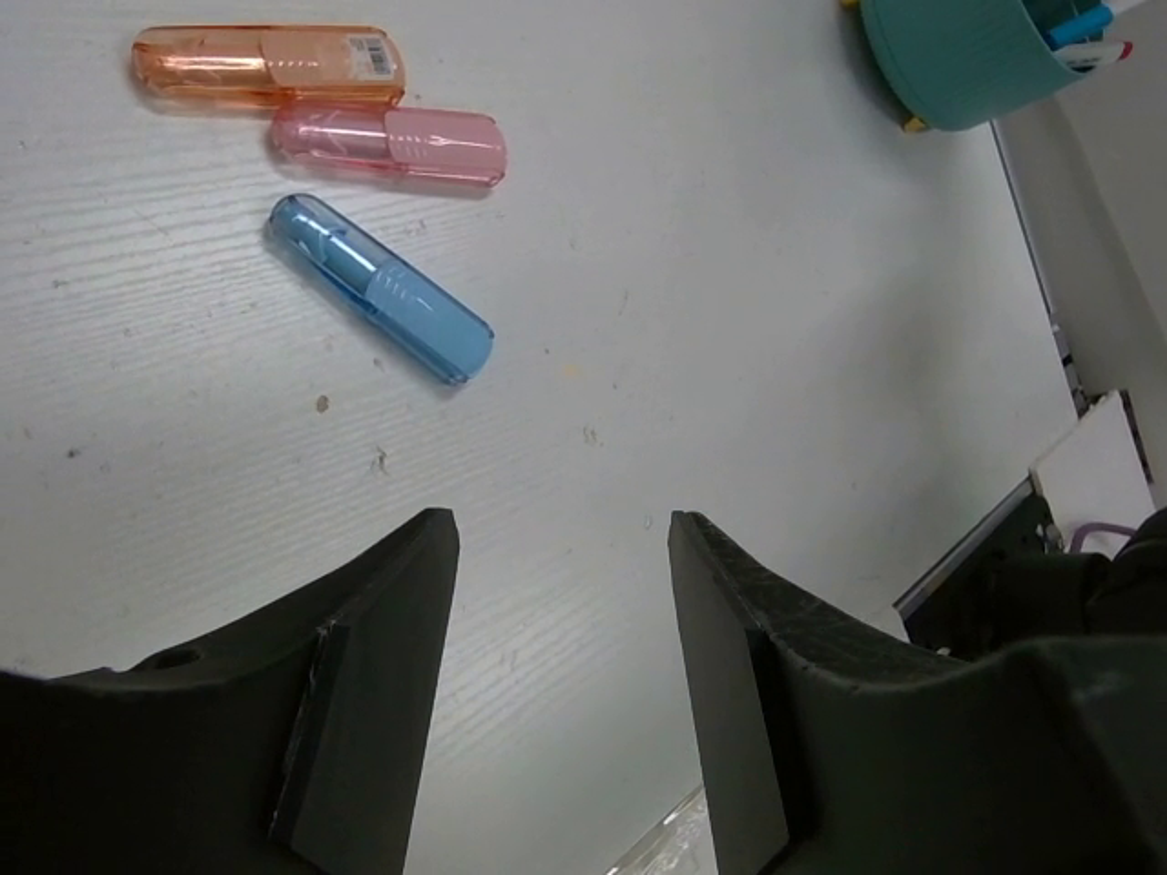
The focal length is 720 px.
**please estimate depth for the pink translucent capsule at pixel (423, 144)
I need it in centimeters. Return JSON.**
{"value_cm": 25.7}

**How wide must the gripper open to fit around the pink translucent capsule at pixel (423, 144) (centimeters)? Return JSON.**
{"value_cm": 2.3}

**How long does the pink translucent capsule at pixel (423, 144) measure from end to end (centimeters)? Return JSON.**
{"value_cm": 8.3}

